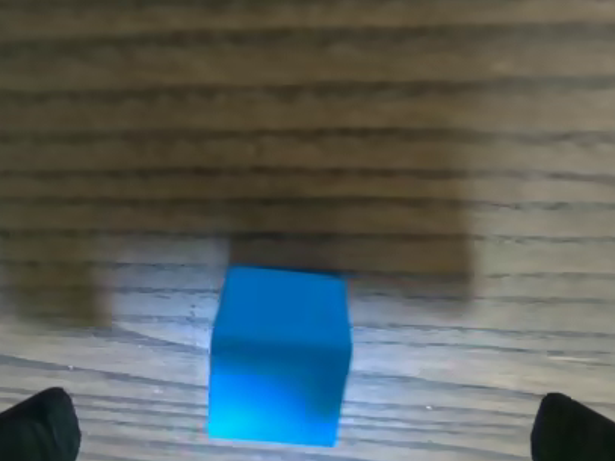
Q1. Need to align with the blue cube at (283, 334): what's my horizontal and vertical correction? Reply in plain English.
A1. The alignment correction needed for the blue cube at (283, 334) in the gripper frame is 0.4 centimetres to the left and 1.9 centimetres up.

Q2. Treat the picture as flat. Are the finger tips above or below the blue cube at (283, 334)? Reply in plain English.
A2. The finger tips appear below the blue cube at (283, 334) in the picture.

